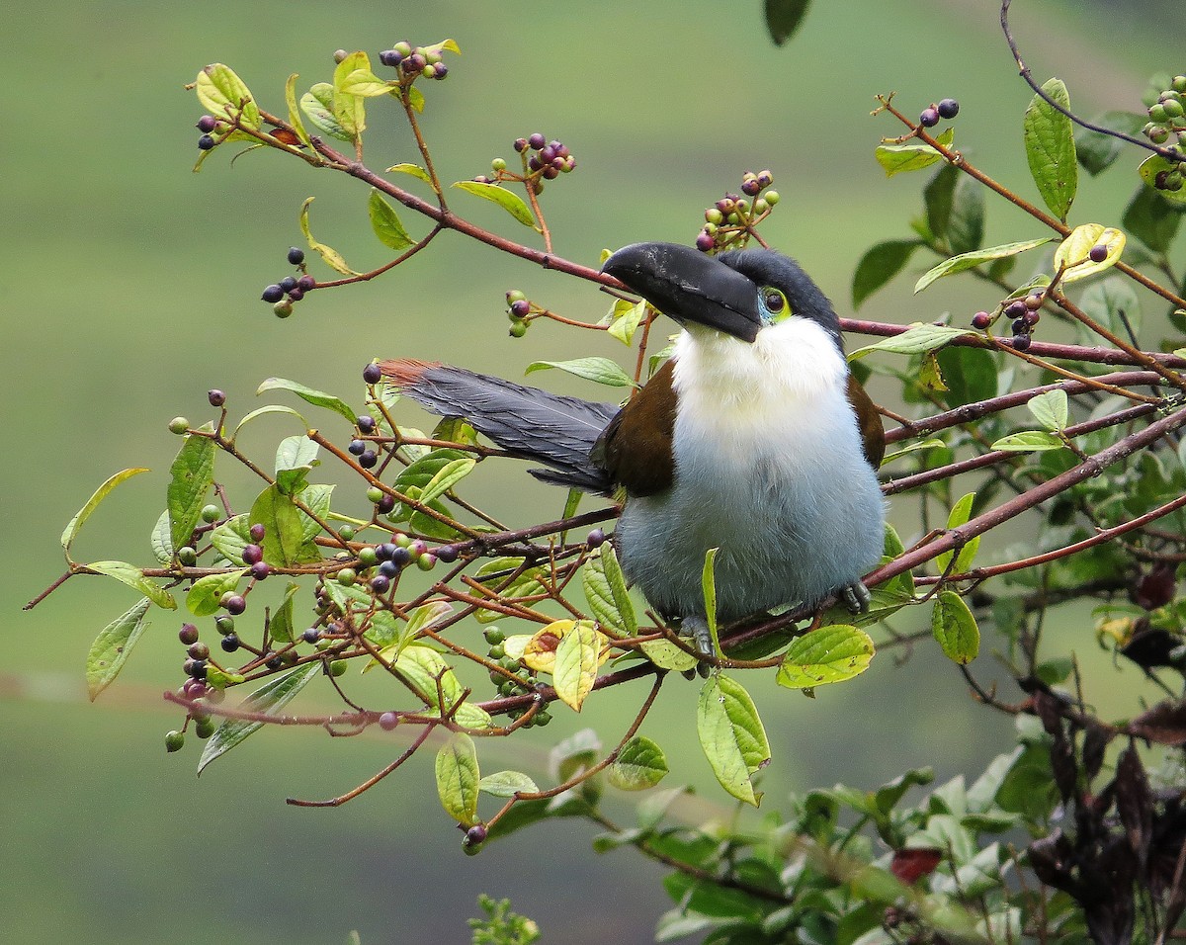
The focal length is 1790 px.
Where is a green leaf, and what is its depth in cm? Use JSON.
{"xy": [1052, 148], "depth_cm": 72.3}
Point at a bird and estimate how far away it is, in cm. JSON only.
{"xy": [710, 438], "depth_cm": 81.0}
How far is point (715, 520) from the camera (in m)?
0.81
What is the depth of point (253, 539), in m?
0.68
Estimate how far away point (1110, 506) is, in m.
0.92
